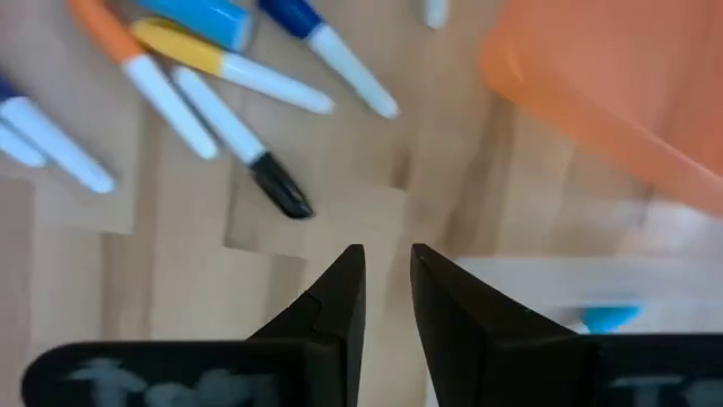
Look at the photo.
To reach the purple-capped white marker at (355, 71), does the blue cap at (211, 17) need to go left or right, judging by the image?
right
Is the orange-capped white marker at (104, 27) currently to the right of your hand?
no
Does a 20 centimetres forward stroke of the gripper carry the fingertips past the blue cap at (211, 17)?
yes
